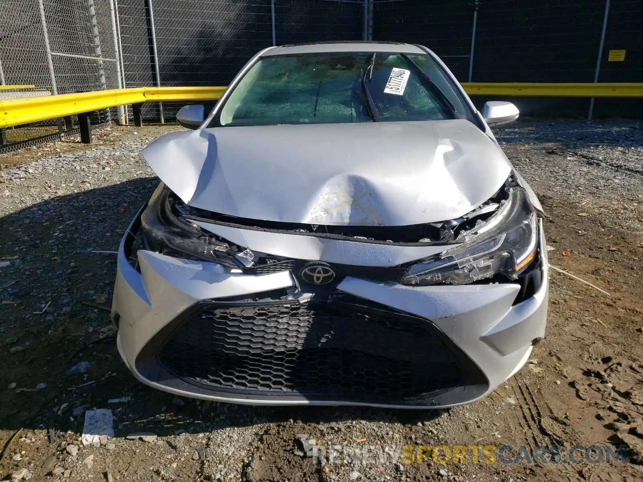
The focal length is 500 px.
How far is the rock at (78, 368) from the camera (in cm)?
244.9
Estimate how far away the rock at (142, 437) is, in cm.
204.5
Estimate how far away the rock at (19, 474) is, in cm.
186.2
